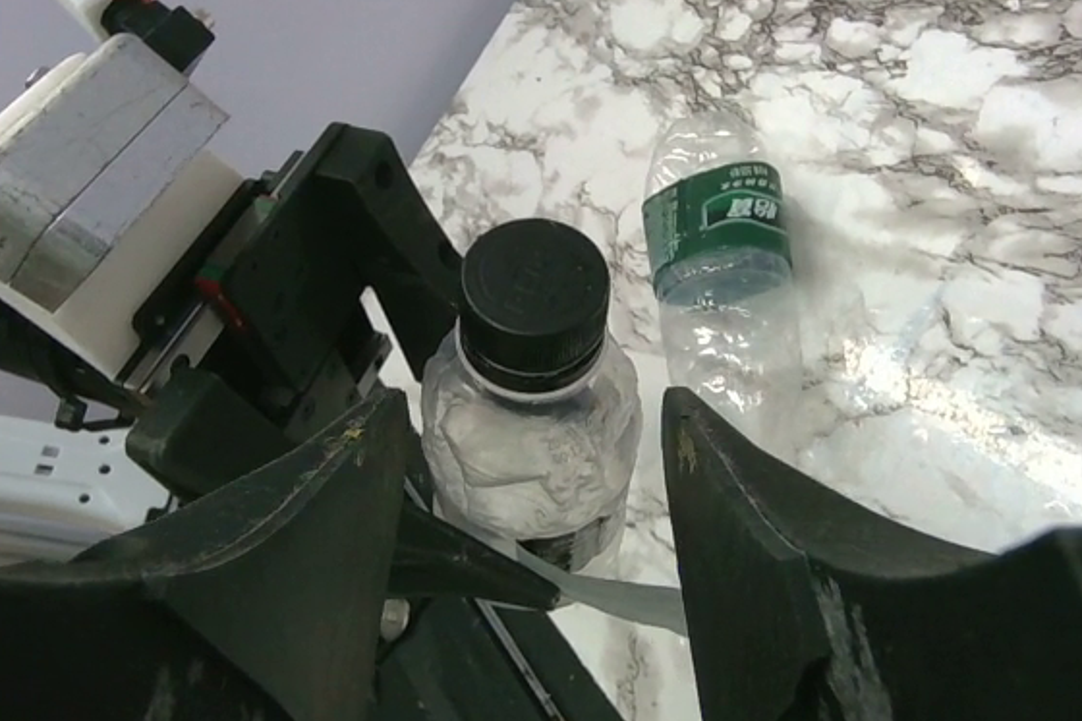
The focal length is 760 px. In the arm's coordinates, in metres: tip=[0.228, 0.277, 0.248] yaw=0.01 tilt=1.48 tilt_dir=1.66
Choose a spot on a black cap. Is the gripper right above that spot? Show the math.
Black cap: at (534, 312)
Where the gripper would land: (927, 602)
Gap right in the picture: about 0.011 m (as if seen from straight overhead; perspective puts the point's pixel left of the landing spot)
Gap up in the picture: about 0.012 m
Picture right, in the arm's axes = (cos(yaw), sin(yaw)) = (cos(0.01), sin(0.01)) = (1.000, 0.010)
Picture up, in the arm's axes = (-sin(yaw), cos(yaw)) = (-0.010, 1.000)
Move = gap right * picture right + gap up * picture up = 0.011 * (1.000, 0.010) + 0.012 * (-0.010, 1.000) = (0.011, 0.012) m
New position = tip + move = (0.228, 0.277) + (0.011, 0.012) = (0.239, 0.289) m
Distance to move = sqrt(0.011^2 + 0.012^2) = 0.016 m
Lined up (within 0.02 m)? 0.016 < 0.02, so yes
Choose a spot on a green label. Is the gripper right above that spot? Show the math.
Green label: at (723, 207)
Where the gripper would land: (927, 602)
Gap right in the picture: about -0.033 m
Gap up in the picture: about 0.185 m
Picture right, in the arm's axes = (cos(yaw), sin(yaw)) = (cos(0.01), sin(0.01)) = (1.000, 0.010)
Picture up, in the arm's axes = (-sin(yaw), cos(yaw)) = (-0.010, 1.000)
Move = gap right * picture right + gap up * picture up = -0.033 * (1.000, 0.010) + 0.185 * (-0.010, 1.000) = (-0.035, 0.185) m
New position = tip + move = (0.228, 0.277) + (-0.035, 0.185) = (0.193, 0.462) m
Distance to move = sqrt((-0.035)^2 + 0.185^2) = 0.188 m
Lined up (within 0.02 m)? 0.188 >= 0.02, so no
